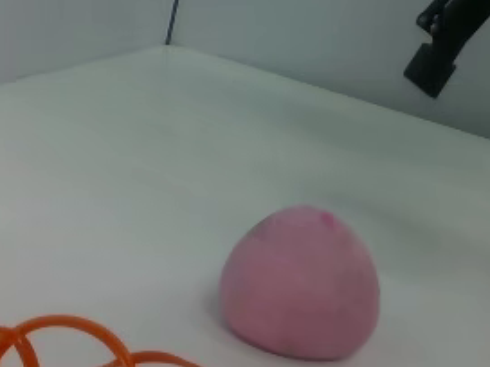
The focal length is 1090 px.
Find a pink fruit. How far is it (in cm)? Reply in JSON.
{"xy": [301, 279], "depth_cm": 42.1}
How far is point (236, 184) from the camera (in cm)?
61.0
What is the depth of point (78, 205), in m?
0.535
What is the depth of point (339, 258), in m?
0.429
